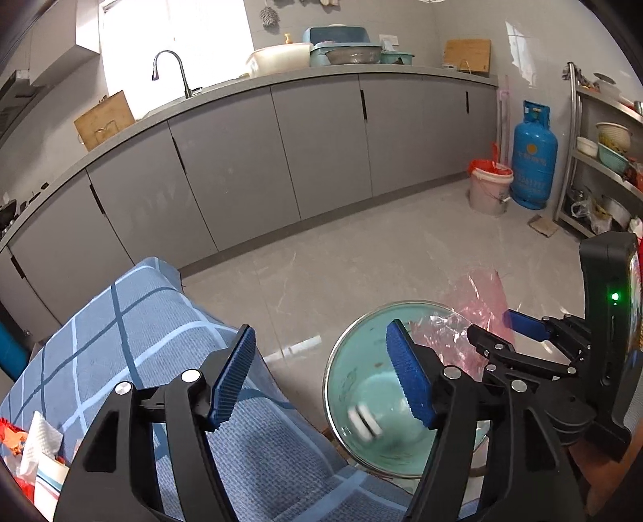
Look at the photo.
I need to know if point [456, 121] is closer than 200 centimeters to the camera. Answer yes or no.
yes
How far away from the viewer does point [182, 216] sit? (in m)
0.946 meters
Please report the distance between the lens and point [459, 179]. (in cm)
145.7 centimeters
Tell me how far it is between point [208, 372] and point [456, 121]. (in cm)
167.7 centimeters
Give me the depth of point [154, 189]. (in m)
0.829 meters
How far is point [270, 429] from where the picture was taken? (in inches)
5.7 inches
